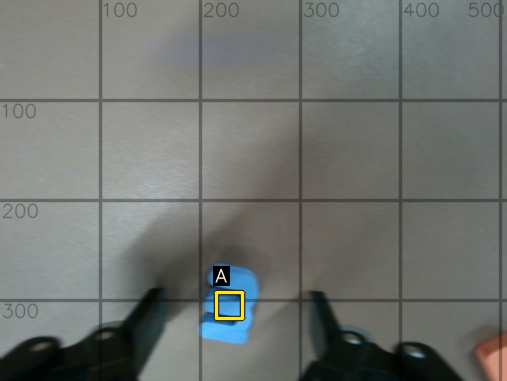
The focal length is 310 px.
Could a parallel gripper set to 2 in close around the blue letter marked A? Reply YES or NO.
YES
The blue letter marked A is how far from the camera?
5.8 in
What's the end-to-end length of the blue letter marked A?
1.5 in
